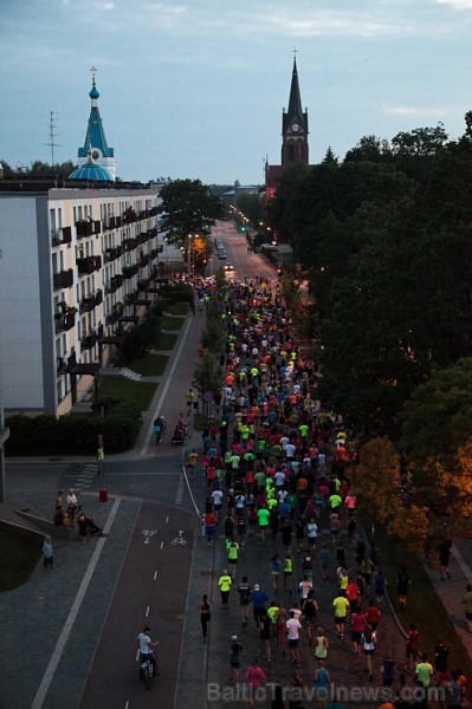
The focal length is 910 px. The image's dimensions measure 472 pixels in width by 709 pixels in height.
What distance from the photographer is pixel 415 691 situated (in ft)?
64.8

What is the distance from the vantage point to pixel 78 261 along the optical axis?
1972 inches

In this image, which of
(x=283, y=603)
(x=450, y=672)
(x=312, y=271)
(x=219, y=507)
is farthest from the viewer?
(x=312, y=271)

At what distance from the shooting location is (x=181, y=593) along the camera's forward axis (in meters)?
25.9

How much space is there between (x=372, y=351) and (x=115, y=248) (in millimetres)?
34134

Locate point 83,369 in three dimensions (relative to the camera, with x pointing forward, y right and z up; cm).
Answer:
(4659, -778, -75)

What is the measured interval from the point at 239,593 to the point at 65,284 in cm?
2448

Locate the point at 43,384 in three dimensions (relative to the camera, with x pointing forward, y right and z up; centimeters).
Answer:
(4344, -916, -143)

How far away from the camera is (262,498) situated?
31219mm

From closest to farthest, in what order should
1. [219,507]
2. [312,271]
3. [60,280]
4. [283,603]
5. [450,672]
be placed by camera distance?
[450,672]
[283,603]
[219,507]
[60,280]
[312,271]

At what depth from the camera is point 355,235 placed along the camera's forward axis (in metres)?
60.2

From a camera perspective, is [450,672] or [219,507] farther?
[219,507]

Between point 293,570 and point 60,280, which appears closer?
point 293,570

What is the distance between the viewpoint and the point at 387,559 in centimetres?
2858

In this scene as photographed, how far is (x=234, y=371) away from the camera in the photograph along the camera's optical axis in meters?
56.5

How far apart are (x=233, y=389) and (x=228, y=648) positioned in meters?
30.9

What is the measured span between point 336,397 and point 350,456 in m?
3.27

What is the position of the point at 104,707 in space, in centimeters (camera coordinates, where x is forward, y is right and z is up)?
(1975, -284, -763)

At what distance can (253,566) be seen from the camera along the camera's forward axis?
1103 inches

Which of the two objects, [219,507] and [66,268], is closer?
[219,507]

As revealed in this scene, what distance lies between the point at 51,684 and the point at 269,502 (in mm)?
11410

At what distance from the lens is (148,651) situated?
20.7 m

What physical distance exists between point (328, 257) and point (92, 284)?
60.9 ft
